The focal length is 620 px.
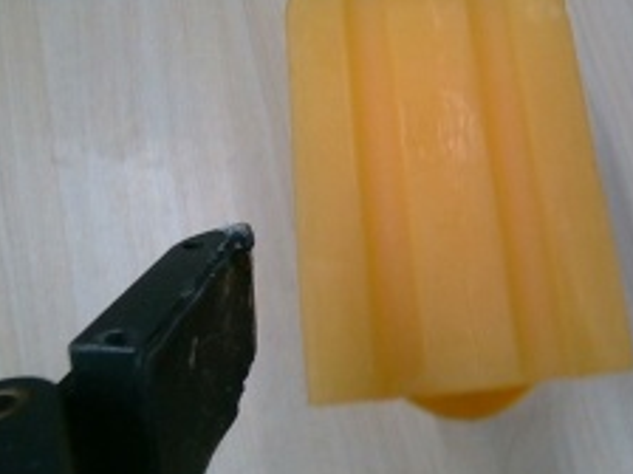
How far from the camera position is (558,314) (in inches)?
5.03

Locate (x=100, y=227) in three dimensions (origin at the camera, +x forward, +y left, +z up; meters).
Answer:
(0.244, 0.079, 0.004)

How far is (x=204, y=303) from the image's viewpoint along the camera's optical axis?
8.2cm

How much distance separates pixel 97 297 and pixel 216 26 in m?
0.117

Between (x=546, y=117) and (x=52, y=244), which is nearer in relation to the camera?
(x=546, y=117)

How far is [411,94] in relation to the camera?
144 mm

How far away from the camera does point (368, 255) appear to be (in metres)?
0.136

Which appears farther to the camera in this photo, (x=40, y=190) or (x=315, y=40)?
(x=40, y=190)

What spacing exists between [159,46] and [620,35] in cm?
18.8

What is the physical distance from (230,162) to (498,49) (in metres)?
0.126

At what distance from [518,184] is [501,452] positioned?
10.9cm

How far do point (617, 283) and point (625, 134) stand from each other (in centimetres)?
11.9

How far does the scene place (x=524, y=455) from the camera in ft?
0.659

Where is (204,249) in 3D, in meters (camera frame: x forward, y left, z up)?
(0.091, 0.015, -0.002)

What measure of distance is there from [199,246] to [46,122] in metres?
0.193

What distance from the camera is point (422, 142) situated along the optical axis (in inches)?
5.52

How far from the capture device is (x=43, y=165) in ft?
0.831

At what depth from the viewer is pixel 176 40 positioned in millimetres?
259

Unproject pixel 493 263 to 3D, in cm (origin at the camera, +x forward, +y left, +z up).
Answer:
(13.1, -3.9, -0.6)

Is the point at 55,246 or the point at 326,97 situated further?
the point at 55,246

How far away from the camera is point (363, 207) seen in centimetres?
13.9
